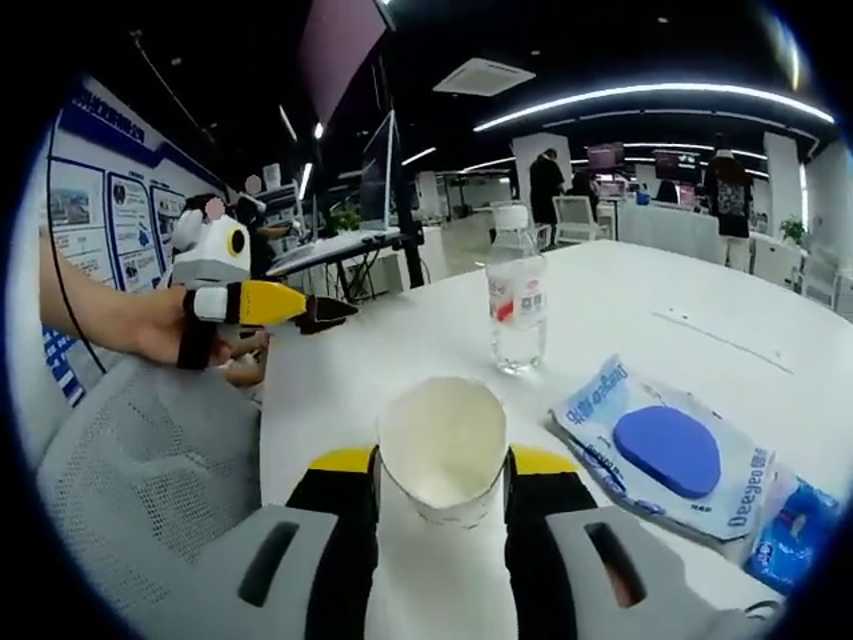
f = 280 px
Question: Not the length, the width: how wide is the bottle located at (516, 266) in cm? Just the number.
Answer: 5.3

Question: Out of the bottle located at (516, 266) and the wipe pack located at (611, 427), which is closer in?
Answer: wipe pack

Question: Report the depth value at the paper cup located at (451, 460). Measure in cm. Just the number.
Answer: 10.3

